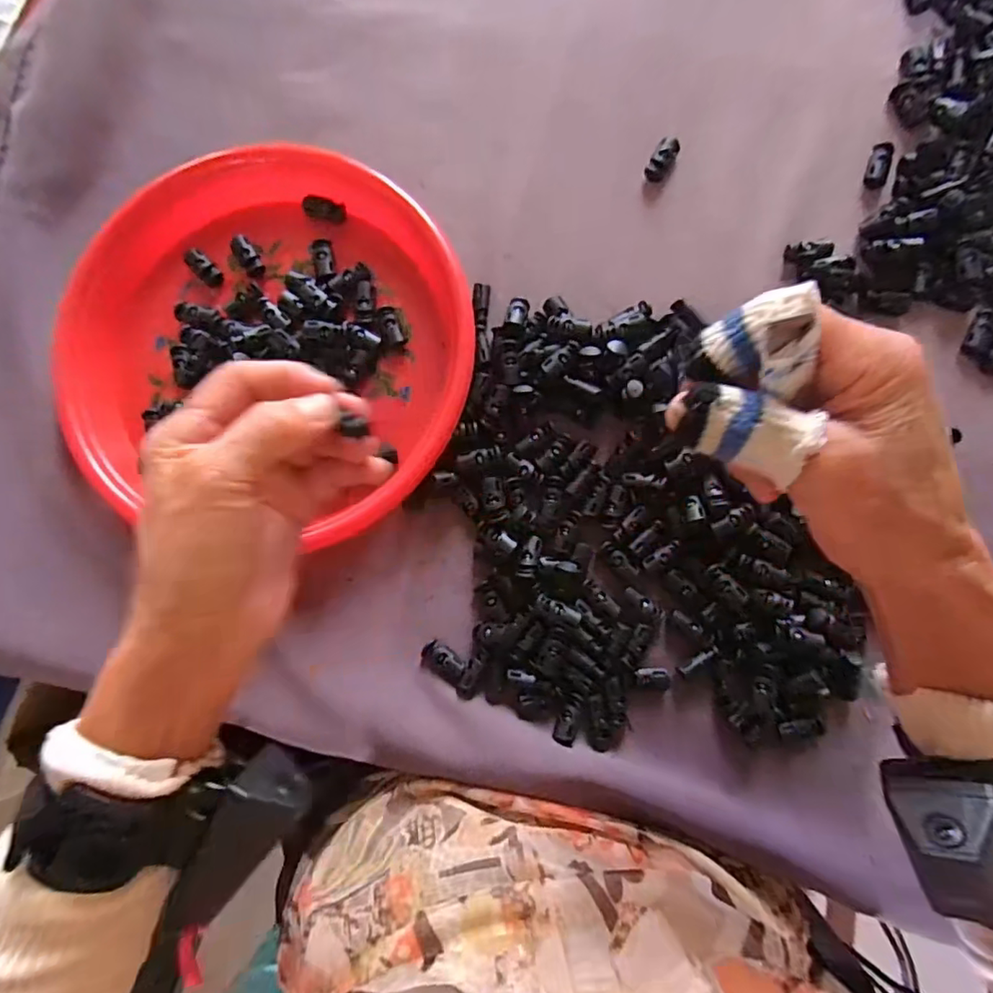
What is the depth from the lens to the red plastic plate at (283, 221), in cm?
36.1
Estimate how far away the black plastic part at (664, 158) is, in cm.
37.4
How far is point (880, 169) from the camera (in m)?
0.363
